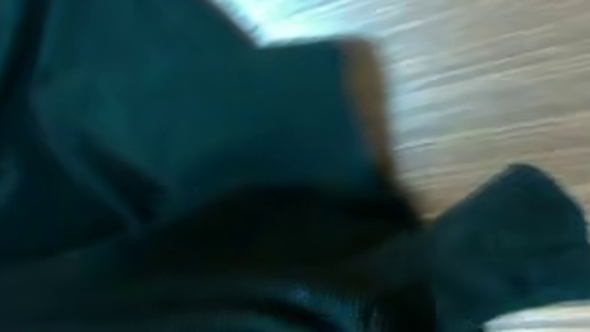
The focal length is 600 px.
If I'm looking through this camera, how far away is pixel <379, 190> in cm? Format: JSON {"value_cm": 25.7}
If I'm looking through this camera, how far away is pixel <513, 193> in cm? Format: JSON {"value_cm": 22.9}
If I'm looking through this camera, how far away is pixel <535, 331> in cm? Format: JSON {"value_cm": 23.5}
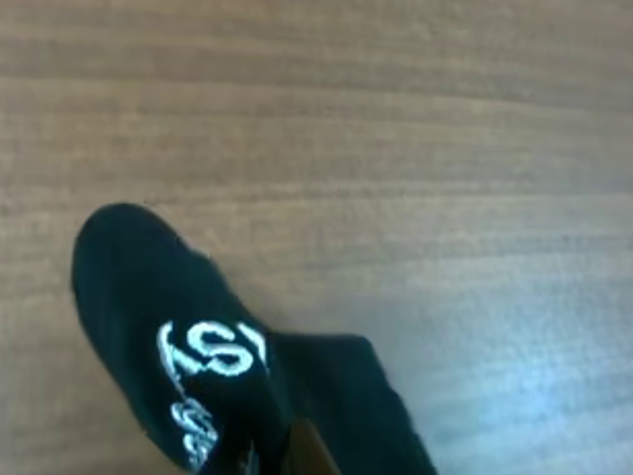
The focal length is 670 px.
If I'm looking through this camera, how far away is pixel <535, 48> in cm? Format: JSON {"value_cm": 31.5}
If I'm looking through this camera, how far away is pixel <592, 406> in cm? Format: JSON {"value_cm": 27.2}
If I'm looking through this camera, how far away is pixel <574, 128> in cm? Format: JSON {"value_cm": 31.1}
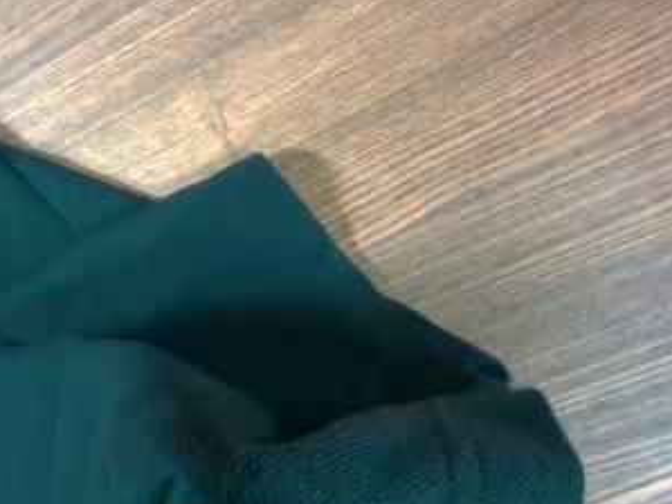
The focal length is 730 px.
If I'm looking through this camera, how far away is pixel <421, 127> in cm? Format: JSON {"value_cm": 30.1}
If I'm looking through this camera, how far away is pixel <493, 46> in cm? Format: JSON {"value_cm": 30.1}
If I'm looking through this camera, how far away is pixel <196, 21> in cm? Format: JSON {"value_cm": 32.1}
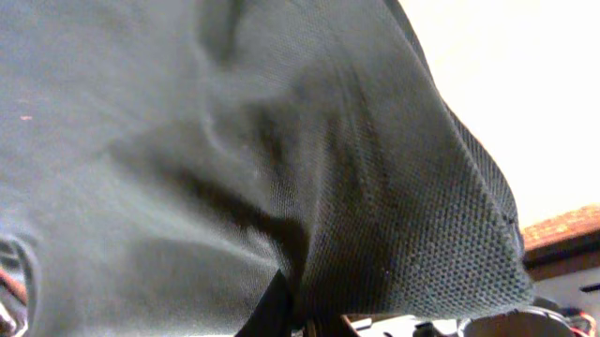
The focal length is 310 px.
If I'm looking through this camera, how far away is pixel <217, 138> in cm? Format: JSON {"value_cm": 19.4}
If I'm looking through this camera, how far away is pixel <32, 84> in cm? Format: JSON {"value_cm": 23.9}
If I'm looking through this camera, how far away is pixel <517, 194> in cm? Format: JSON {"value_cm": 18.5}
